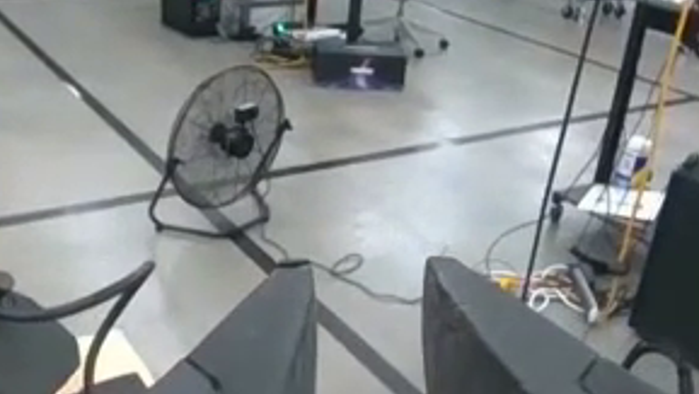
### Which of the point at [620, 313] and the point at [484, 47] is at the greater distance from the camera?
The point at [484, 47]

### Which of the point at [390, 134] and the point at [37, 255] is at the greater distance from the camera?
The point at [390, 134]

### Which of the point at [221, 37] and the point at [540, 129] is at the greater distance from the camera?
The point at [221, 37]

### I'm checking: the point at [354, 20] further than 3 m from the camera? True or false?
True

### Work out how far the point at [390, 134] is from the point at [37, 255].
Roughly 1.93 m

